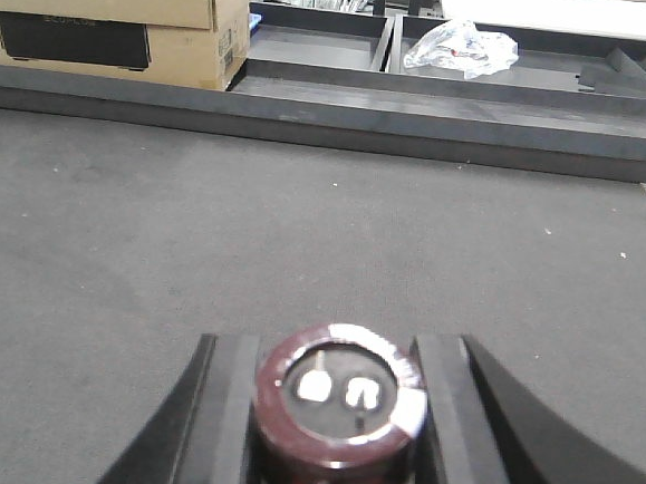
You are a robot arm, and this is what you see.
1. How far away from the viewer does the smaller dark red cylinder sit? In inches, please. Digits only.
3.6
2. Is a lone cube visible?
no
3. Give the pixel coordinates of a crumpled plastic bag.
(460, 45)
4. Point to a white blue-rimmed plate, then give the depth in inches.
not in view
